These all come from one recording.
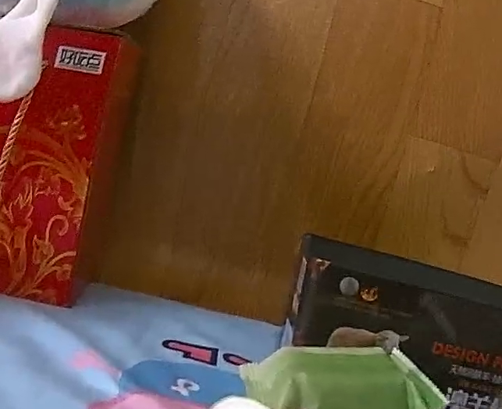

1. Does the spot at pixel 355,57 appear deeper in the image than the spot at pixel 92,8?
yes
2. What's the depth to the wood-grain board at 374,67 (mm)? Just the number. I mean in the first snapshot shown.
483
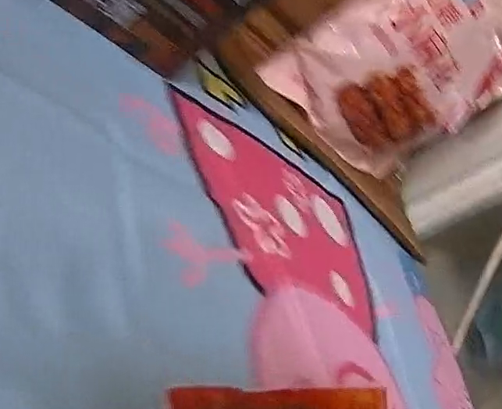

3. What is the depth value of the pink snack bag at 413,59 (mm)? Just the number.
472
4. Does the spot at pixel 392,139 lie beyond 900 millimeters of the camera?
no
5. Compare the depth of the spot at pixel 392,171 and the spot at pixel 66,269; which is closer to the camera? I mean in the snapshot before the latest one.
spot at pixel 66,269
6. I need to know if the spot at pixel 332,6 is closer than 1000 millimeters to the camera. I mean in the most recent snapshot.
yes
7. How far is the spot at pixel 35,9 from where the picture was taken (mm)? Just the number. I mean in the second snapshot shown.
251
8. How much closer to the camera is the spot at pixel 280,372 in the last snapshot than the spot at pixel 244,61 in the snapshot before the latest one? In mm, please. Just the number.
234
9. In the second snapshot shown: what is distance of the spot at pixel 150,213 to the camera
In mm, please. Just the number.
236
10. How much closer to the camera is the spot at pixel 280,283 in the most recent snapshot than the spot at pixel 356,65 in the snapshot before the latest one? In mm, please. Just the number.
183
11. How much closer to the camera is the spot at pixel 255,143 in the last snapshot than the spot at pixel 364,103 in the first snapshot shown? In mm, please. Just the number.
100
